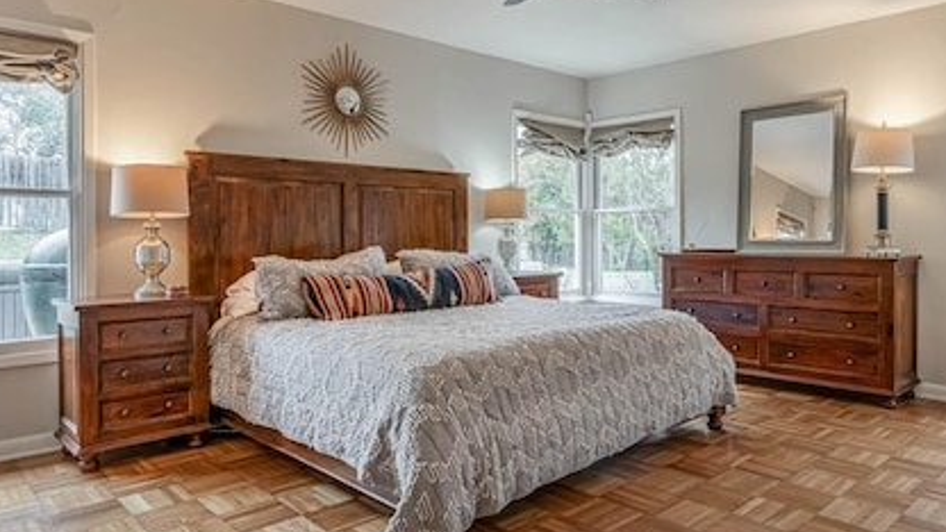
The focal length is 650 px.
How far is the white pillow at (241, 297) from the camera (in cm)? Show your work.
Edges: (249, 270), (249, 315)
Physical size ≈ 25.3 cm
Size in pixels = 315 - 270 = 45 px
Distance from the camera = focal length * physical size / size in pixels = 650 * 25.3 / 45 = 365.4 cm
